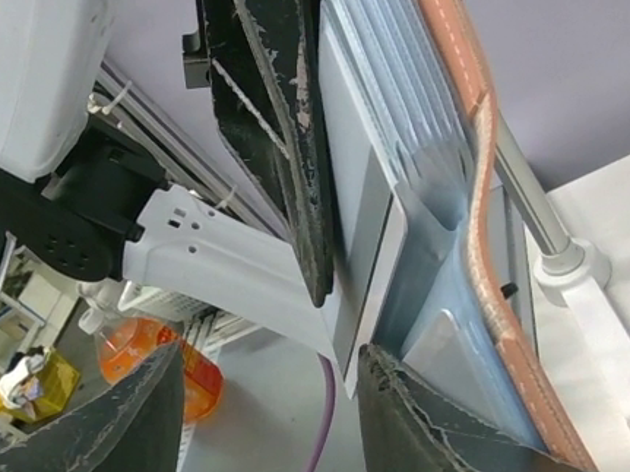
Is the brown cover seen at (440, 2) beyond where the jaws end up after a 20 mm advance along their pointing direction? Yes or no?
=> Yes.
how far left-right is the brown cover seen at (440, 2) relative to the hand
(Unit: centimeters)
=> Right: 3.2 cm.
